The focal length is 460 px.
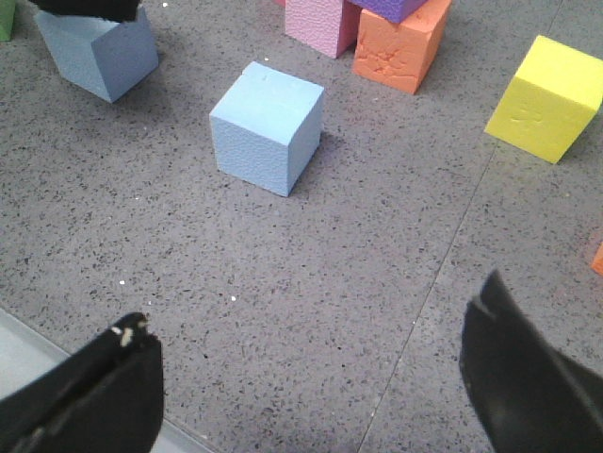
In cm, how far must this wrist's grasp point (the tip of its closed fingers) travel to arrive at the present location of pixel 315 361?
17.5

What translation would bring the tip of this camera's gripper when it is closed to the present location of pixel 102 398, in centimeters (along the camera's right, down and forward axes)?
(-4.0, 0.3, -2.8)

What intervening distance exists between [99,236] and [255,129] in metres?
0.132

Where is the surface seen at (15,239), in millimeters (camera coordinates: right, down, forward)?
(-192, 16, 319)

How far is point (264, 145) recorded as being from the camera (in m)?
0.307

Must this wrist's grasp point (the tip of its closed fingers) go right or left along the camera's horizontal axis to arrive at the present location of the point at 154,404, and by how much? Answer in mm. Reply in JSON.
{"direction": "left", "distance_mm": 37}

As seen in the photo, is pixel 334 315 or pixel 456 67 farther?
pixel 456 67

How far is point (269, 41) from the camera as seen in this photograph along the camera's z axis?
17.56 inches

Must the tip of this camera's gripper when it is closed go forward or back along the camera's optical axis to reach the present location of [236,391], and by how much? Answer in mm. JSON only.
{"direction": "forward", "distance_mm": 155}

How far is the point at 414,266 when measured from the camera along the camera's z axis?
32.1cm

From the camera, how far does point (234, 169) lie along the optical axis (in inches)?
13.64

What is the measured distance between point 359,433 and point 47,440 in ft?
0.730

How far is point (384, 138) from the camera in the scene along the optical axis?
1.263 ft

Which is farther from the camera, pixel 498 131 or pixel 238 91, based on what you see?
pixel 498 131

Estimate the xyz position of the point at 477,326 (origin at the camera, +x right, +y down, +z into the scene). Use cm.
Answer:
(4.1, 2.5, 10.6)

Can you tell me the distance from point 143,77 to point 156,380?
352 mm

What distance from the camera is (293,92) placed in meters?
0.323

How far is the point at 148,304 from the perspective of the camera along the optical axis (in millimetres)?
297

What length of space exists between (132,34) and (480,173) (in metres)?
0.300

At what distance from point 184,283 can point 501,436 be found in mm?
240

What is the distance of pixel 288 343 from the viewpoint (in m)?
0.288

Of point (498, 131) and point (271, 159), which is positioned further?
point (498, 131)

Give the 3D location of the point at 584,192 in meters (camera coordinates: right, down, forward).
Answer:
(0.222, -0.018, 0.364)

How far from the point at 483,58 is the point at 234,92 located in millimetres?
263

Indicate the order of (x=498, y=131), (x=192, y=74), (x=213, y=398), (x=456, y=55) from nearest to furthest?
(x=213, y=398), (x=498, y=131), (x=192, y=74), (x=456, y=55)

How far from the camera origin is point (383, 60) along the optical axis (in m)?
0.401

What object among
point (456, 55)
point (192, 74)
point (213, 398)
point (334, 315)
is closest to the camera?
point (213, 398)
